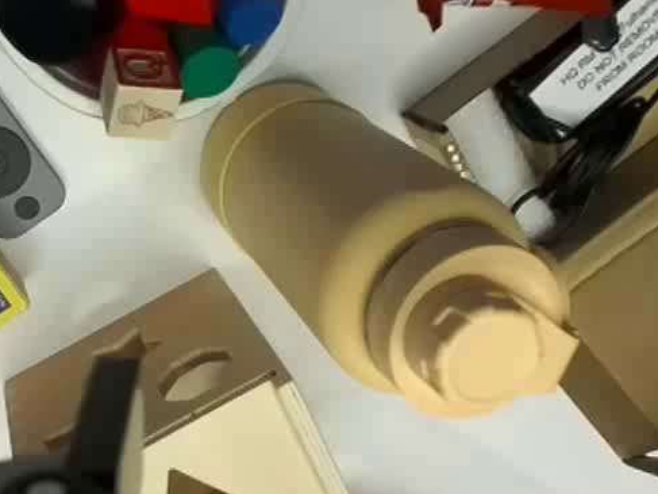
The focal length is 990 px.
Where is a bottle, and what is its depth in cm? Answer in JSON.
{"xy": [393, 252], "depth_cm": 36.2}
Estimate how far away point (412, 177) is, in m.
0.383
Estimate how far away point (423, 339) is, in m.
0.331
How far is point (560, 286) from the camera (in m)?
0.358
